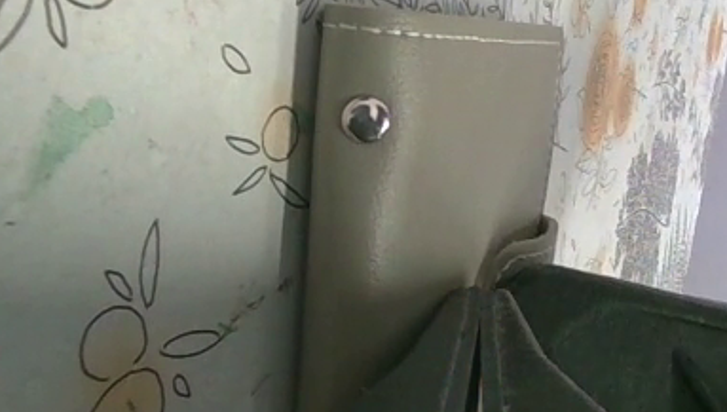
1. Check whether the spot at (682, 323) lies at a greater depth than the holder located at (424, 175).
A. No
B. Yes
B
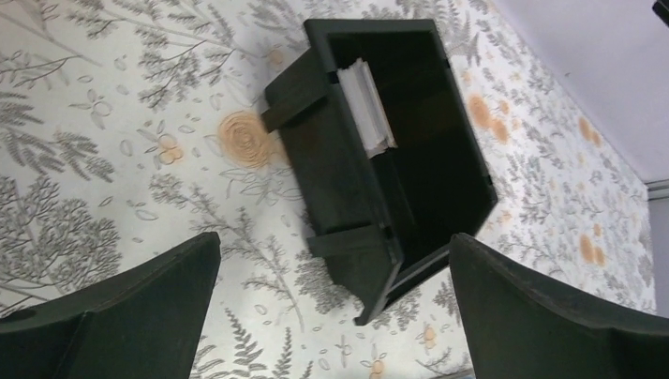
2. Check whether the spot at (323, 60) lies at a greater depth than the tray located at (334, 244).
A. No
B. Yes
A
